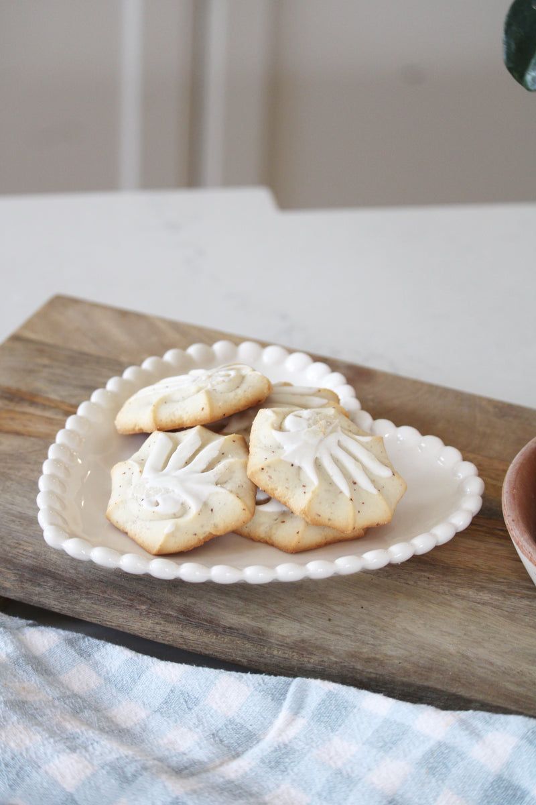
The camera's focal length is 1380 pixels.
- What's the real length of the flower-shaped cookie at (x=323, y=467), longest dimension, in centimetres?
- 7.0 centimeters.
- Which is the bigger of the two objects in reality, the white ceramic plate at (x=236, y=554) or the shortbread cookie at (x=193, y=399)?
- The white ceramic plate.
